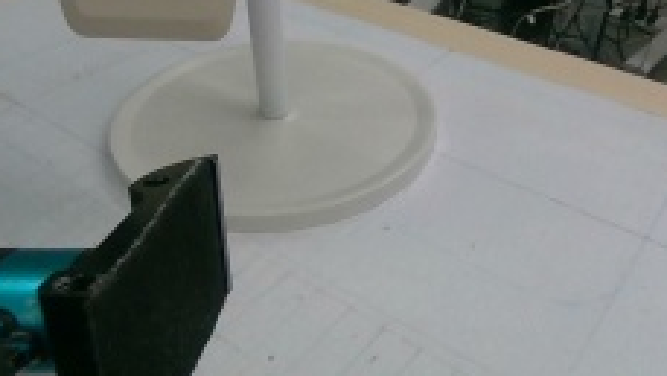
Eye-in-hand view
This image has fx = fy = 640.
how far the spot at (598, 333) from the spot at (441, 237)
[1] 9.2 cm [2] 6.2 cm
[1] 9.2 cm
Compute the depth of the spot at (441, 237) in camera coordinates.
[1] 17.4 cm [2] 33.4 cm
[2] 33.4 cm
Which one is closer up, the spot at (205, 62) or the spot at (598, 333)?
[1] the spot at (205, 62) [2] the spot at (598, 333)
[2] the spot at (598, 333)
In this photo, does the spot at (583, 359) lie less than 38 cm from the point the shot was taken from?
[1] Yes [2] No
[1] Yes
How far away from the viewer does the spot at (653, 193) sit?
[1] 35.5 cm [2] 52.0 cm [3] 24.3 cm
[1] 35.5 cm
What is the depth value of the spot at (237, 80)?
[1] 45.5 cm [2] 65.0 cm
[1] 45.5 cm
